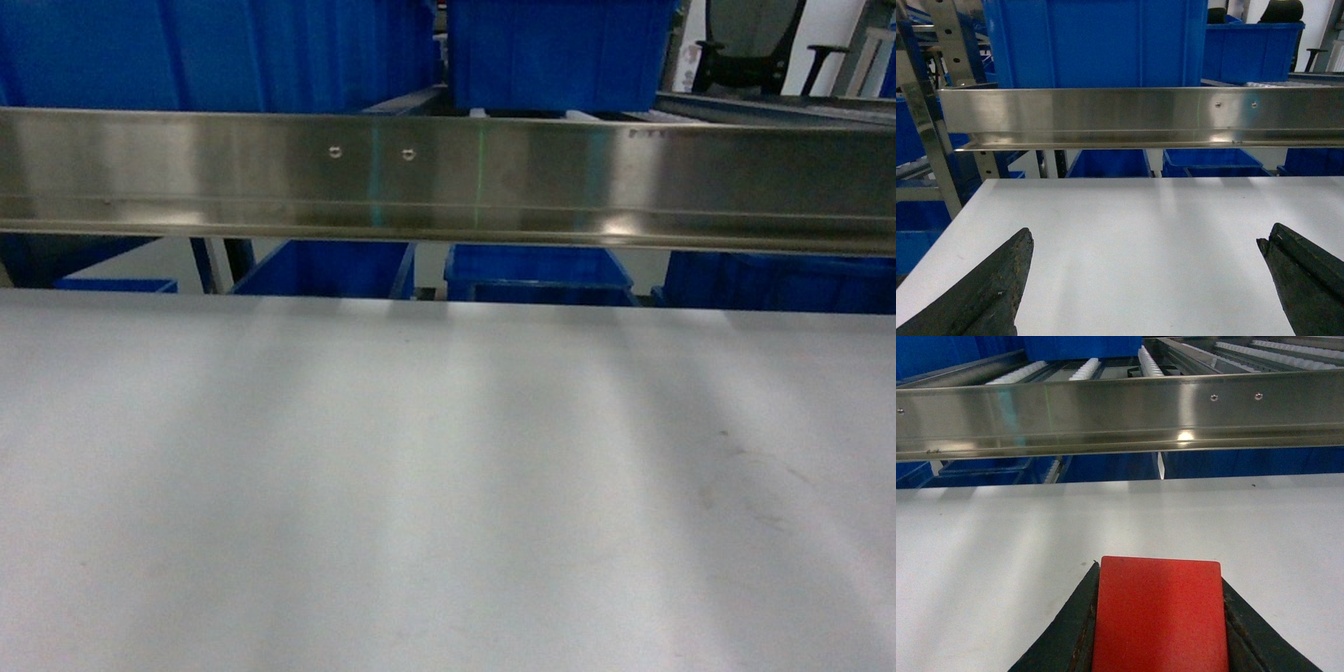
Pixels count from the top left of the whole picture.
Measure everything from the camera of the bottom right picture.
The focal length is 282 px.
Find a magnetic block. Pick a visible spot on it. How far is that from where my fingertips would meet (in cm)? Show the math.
Where the fingertips would meet: at (1152, 573), depth ≈ 10.1 cm
Magnetic block: at (1160, 617), depth ≈ 7.5 cm
Ahead = object depth - fingertip depth = 7.5 - 10.1 = -2.6 cm
Right of the fingertips ≈ 0.0 cm
Down from the fingertips ≈ 0.6 cm
Straight-line distance = √(ahead² + right² + down²) = √((-2.6)² + 0.0² + 0.6²) = 2.7 cm
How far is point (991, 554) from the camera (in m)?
0.38
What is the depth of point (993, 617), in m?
0.32
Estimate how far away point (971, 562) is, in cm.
37.5
